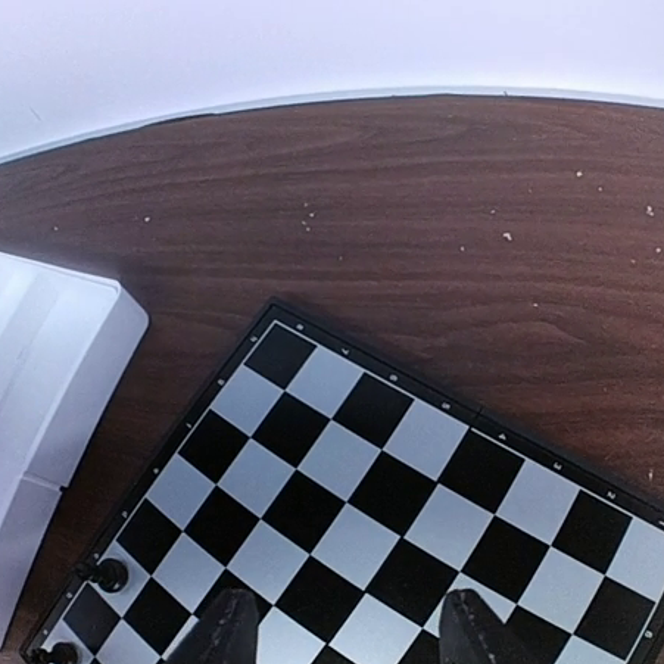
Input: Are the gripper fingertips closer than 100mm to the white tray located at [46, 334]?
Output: no
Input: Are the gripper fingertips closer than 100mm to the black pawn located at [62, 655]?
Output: no
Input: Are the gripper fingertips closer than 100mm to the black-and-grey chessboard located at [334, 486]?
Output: no
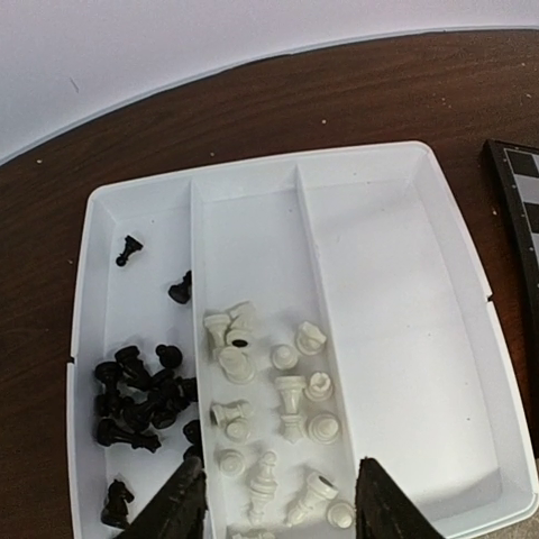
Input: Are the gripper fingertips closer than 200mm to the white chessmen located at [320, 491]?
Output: yes
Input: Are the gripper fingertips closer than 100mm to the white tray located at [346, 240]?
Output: no
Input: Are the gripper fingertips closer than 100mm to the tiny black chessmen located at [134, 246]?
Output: no
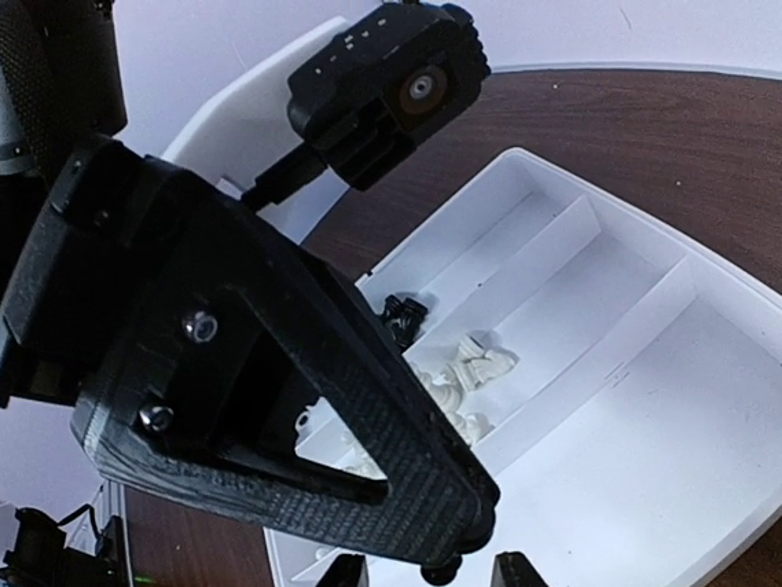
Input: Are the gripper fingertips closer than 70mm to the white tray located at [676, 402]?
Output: no
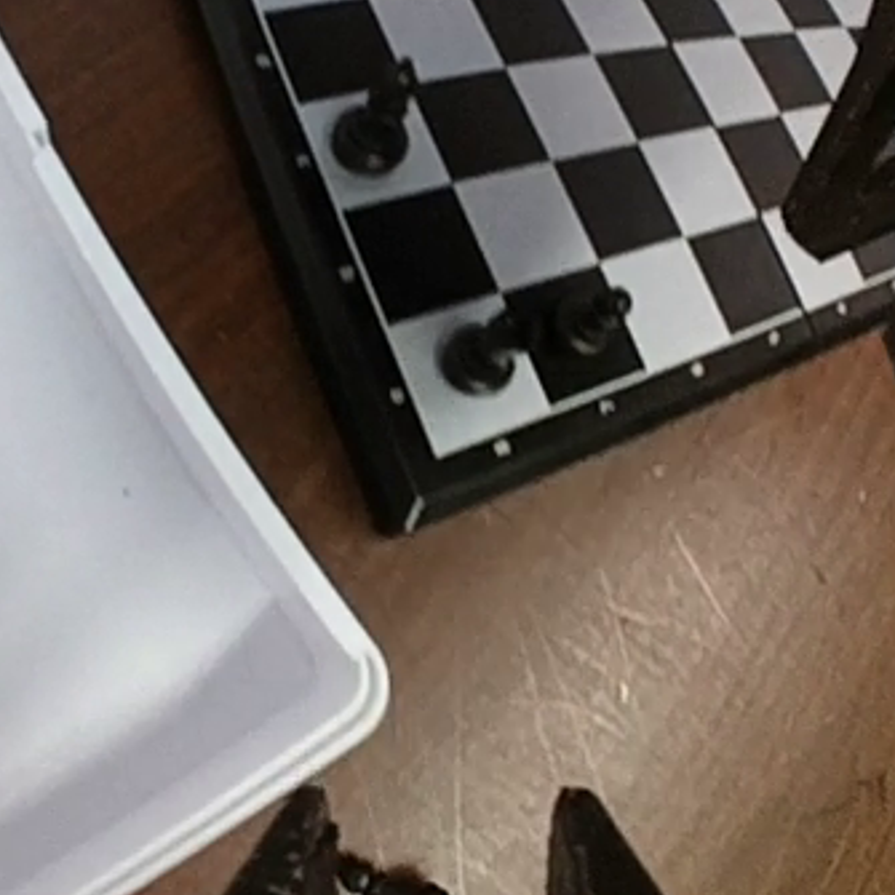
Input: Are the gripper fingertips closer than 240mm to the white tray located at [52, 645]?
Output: yes
